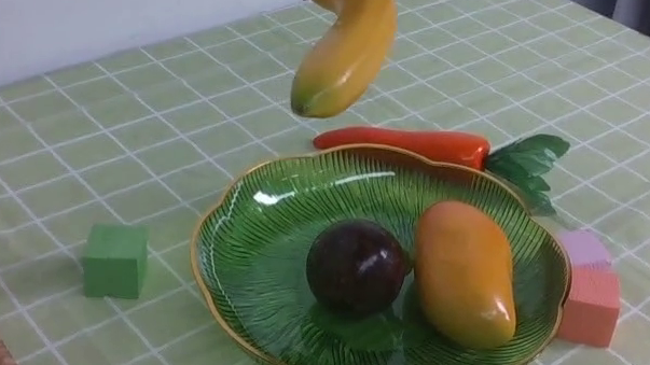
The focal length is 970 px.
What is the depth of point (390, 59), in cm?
92.0
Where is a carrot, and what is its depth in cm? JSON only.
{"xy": [525, 158], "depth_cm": 72.6}
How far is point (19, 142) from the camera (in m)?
0.748
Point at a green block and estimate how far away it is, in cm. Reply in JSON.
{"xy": [118, 244], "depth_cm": 60.6}
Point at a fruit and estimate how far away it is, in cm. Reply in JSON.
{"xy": [462, 275], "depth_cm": 58.2}
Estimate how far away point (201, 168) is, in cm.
74.0
